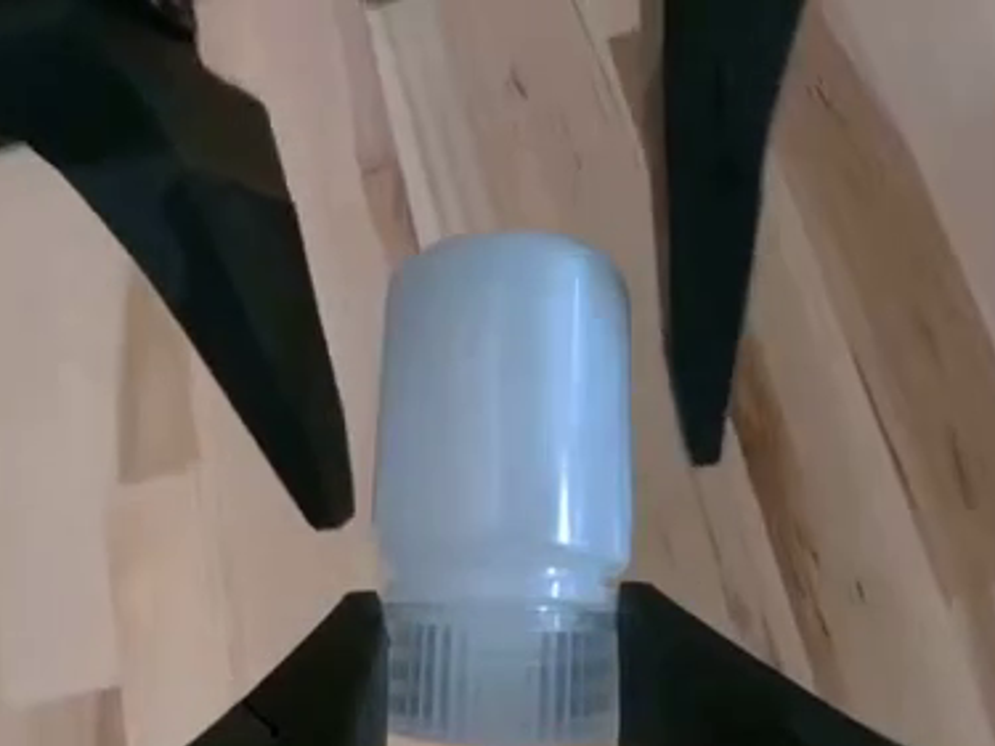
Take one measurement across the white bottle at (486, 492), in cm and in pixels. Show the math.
Physical size ≈ 3.2 cm
Endpoints: (375, 492), (630, 492)
Apparent size = 630 - 375 = 255 px
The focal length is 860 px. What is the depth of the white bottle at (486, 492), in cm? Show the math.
Distance = focal length × physical size / apparent size = 860 × 3.2 / 255 = 10.8 cm
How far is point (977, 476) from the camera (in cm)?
26.1
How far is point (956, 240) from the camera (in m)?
0.279
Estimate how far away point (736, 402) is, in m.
0.277
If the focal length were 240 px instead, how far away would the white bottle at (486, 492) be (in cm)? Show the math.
Distance = focal length × physical size / apparent size = 240 × 3.2 / 255 = 3.0 cm
